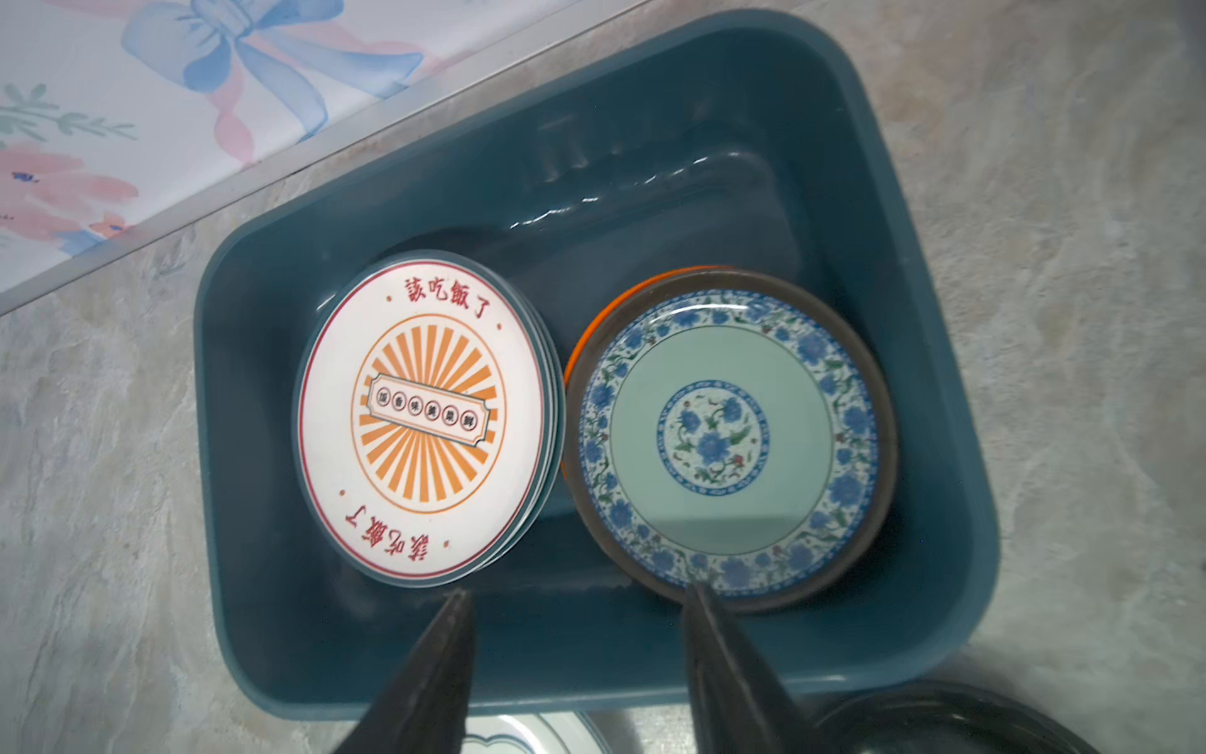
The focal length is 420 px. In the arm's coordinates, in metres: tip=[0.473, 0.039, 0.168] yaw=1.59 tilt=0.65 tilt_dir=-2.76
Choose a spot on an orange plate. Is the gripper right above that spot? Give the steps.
Orange plate: at (604, 311)
Where the gripper would land: (645, 515)
Gap right in the image ~ -0.019 m
Gap up in the image ~ 0.101 m
Image right, in the arm's axes = (cos(yaw), sin(yaw)) = (cos(1.59), sin(1.59)) = (-0.019, 1.000)
Image up, in the arm's axes = (-sin(yaw), cos(yaw)) = (-1.000, -0.019)
Move = gap right * image right + gap up * image up = -0.019 * (-0.019, 1.000) + 0.101 * (-1.000, -0.019) = (-0.101, -0.021) m
Target = tip + move = (0.473, 0.039) + (-0.101, -0.021) = (0.372, 0.018) m
Distance to move = sqrt((-0.101)**2 + (-0.021)**2) = 0.103 m
Lined up (within 0.02 m)? 0.103 >= 0.02, so no
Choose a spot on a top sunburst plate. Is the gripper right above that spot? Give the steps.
Top sunburst plate: at (332, 417)
Where the gripper would land: (645, 515)
Gap right in the image ~ -0.198 m
Gap up in the image ~ 0.050 m
Image right, in the arm's axes = (cos(yaw), sin(yaw)) = (cos(1.59), sin(1.59)) = (-0.019, 1.000)
Image up, in the arm's axes = (-sin(yaw), cos(yaw)) = (-1.000, -0.019)
Move = gap right * image right + gap up * image up = -0.198 * (-0.019, 1.000) + 0.050 * (-1.000, -0.019) = (-0.046, -0.199) m
Target = tip + move = (0.473, 0.039) + (-0.046, -0.199) = (0.427, -0.160) m
Distance to move = sqrt((-0.046)**2 + (-0.199)**2) = 0.204 m
Lined up (within 0.02 m)? 0.204 >= 0.02, so no
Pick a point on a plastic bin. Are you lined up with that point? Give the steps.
Plastic bin: at (274, 621)
Where the gripper would land: (645, 515)
Gap right in the image ~ -0.210 m
Gap up in the image ~ -0.060 m
Image right, in the arm's axes = (cos(yaw), sin(yaw)) = (cos(1.59), sin(1.59)) = (-0.019, 1.000)
Image up, in the arm's axes = (-sin(yaw), cos(yaw)) = (-1.000, -0.019)
Move = gap right * image right + gap up * image up = -0.210 * (-0.019, 1.000) + (-0.060) * (-1.000, -0.019) = (0.064, -0.209) m
Target = tip + move = (0.473, 0.039) + (0.064, -0.209) = (0.537, -0.170) m
Distance to move = sqrt(0.064**2 + (-0.209)**2) = 0.219 m
Lined up (within 0.02 m)? 0.219 >= 0.02, so no
